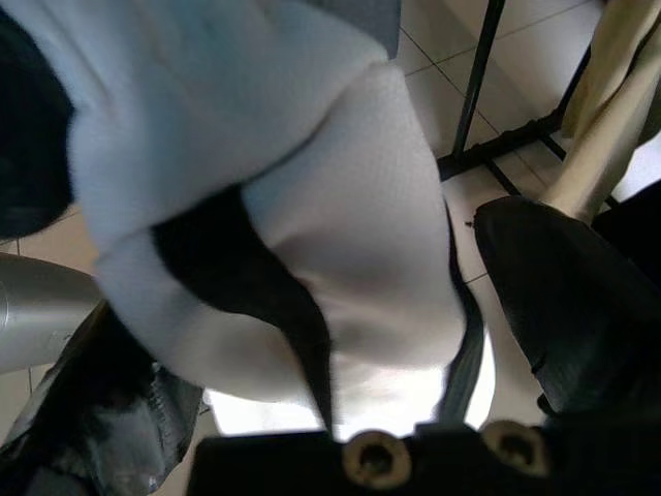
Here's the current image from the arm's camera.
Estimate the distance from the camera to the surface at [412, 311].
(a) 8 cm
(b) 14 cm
(a)
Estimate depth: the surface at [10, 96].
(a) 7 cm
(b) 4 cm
(a)
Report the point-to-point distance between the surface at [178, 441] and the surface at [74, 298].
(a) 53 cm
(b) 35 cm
(b)
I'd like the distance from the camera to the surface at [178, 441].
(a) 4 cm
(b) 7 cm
(b)
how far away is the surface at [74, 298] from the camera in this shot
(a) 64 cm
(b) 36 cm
(b)
